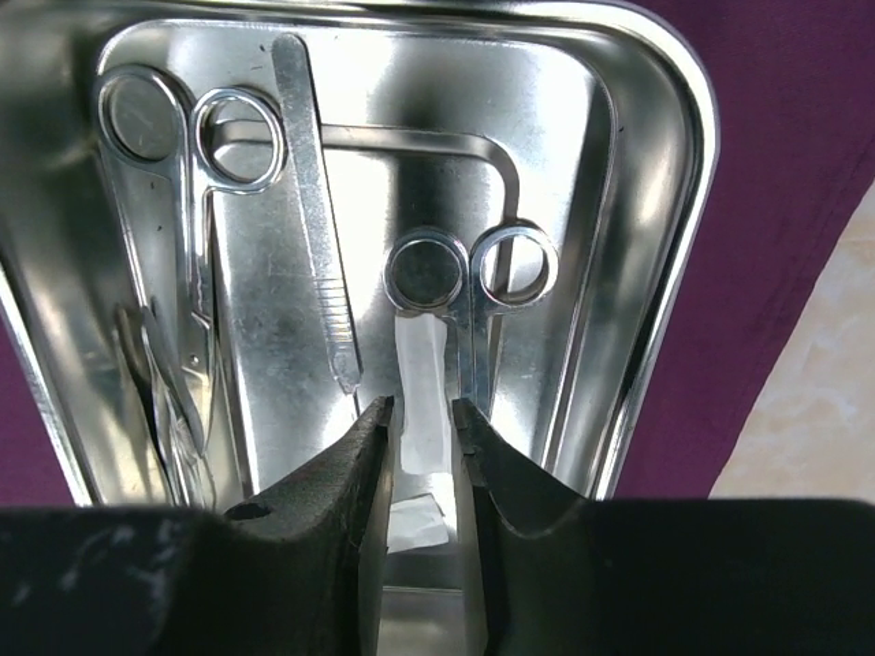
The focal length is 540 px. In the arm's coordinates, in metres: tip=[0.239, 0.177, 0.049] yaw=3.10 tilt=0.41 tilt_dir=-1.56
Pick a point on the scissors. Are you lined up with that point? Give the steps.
Scissors: at (469, 306)
Where the gripper would land: (428, 347)
Error right in the image ≈ 0.013 m
Error up in the image ≈ 0.016 m
Image right, in the arm's axes = (cos(yaw), sin(yaw)) = (cos(3.10), sin(3.10)) = (-0.999, 0.042)
Image up, in the arm's axes = (-sin(yaw), cos(yaw)) = (-0.042, -0.999)
Move = error right × image right + error up × image up = 0.013 × (-0.999, 0.042) + 0.016 × (-0.042, -0.999) = (-0.014, -0.015) m
Goal = tip + move = (0.239, 0.177) + (-0.014, -0.015) = (0.225, 0.162) m
Distance to move = √((-0.014)² + (-0.015)²) = 0.021 m
Lined up (within 0.02 m)? 0.021 ≥ 0.02, so no
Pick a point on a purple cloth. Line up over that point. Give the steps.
Purple cloth: at (788, 62)
Where the gripper would land: (428, 347)
Error right in the image ≈ 0.092 m
Error up in the image ≈ 0.088 m
Image right, in the arm's axes = (cos(yaw), sin(yaw)) = (cos(3.10), sin(3.10)) = (-0.999, 0.042)
Image up, in the arm's axes = (-sin(yaw), cos(yaw)) = (-0.042, -0.999)
Move = error right × image right + error up × image up = 0.092 × (-0.999, 0.042) + 0.088 × (-0.042, -0.999) = (-0.096, -0.084) m
Goal = tip + move = (0.239, 0.177) + (-0.096, -0.084) = (0.143, 0.093) m
Distance to move = √((-0.096)² + (-0.084)²) = 0.128 m
Lined up before moving (within 0.02 m)? 0.128 ≥ 0.02, so no
